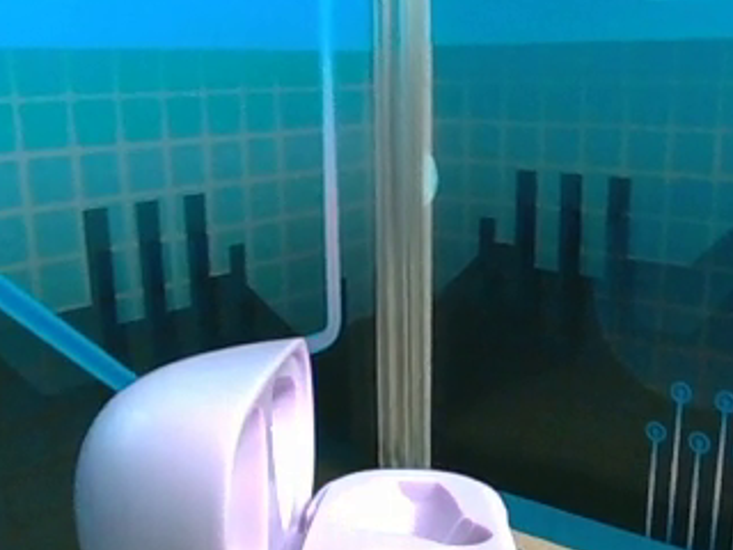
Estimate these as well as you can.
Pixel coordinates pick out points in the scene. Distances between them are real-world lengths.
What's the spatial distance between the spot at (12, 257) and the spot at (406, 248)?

37.4 centimetres

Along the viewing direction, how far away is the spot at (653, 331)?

72.0 centimetres

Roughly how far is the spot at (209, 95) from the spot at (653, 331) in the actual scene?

39.9 centimetres

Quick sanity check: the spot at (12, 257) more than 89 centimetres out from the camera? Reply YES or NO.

NO

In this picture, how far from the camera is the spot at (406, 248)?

84.3 centimetres

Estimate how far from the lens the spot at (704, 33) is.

65.3 centimetres

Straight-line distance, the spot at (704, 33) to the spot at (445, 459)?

46.7 centimetres

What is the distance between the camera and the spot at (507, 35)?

76.1 centimetres

